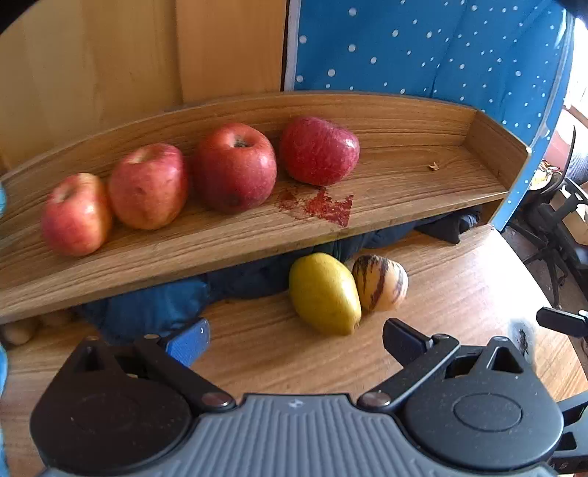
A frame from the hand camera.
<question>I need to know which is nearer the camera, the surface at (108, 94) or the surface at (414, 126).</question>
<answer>The surface at (108, 94)</answer>
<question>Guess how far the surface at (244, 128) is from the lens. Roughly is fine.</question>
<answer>7 inches</answer>
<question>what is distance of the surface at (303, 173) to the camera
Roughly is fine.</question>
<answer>9 inches</answer>
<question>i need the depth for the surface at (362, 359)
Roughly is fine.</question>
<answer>8 inches</answer>
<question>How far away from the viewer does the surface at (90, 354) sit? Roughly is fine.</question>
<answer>3 inches</answer>
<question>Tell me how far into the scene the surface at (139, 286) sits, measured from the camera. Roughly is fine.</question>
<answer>7 inches</answer>
